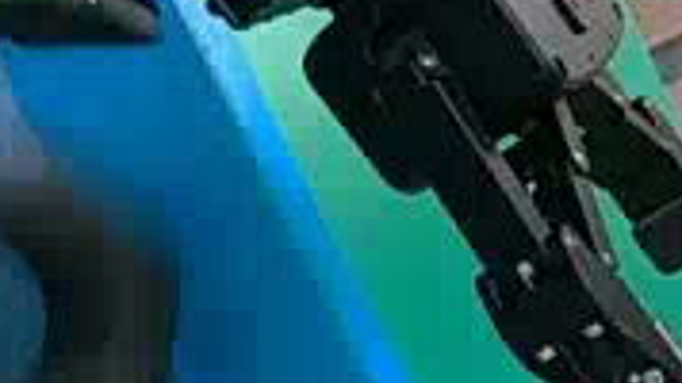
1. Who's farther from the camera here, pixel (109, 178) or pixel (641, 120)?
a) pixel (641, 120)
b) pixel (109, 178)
b)
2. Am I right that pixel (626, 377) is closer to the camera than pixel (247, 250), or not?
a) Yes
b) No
a)
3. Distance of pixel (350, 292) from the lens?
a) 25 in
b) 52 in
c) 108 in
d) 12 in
d)
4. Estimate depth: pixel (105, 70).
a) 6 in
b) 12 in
b)
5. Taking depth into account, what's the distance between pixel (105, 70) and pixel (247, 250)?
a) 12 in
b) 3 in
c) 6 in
b)
